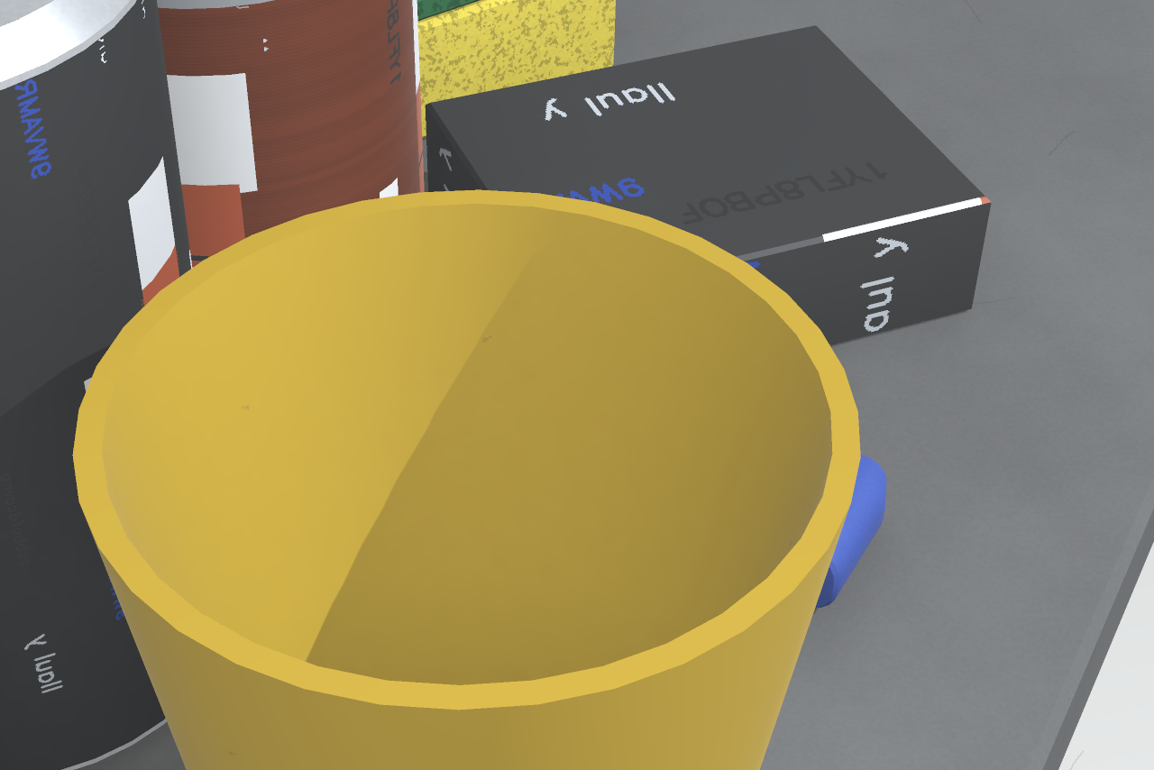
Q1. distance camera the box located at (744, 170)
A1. 0.373 m

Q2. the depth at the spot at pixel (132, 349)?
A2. 0.222 m

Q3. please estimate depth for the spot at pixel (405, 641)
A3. 0.279 m

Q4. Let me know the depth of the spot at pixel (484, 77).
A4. 0.427 m

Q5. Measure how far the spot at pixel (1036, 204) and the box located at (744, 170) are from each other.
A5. 0.076 m

